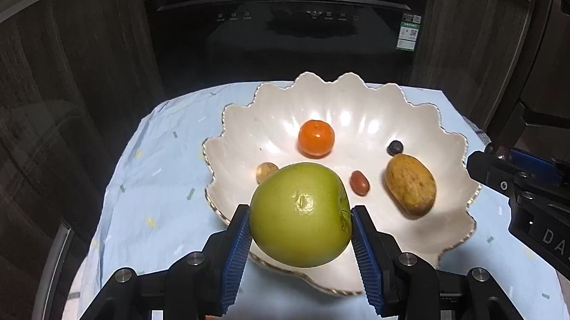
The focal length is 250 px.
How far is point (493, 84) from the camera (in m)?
0.532
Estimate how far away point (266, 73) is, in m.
0.541
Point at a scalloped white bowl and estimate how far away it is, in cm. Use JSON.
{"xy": [237, 126], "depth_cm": 28.1}
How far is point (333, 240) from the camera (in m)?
0.092
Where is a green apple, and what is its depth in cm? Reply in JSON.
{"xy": [300, 214], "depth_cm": 9.1}
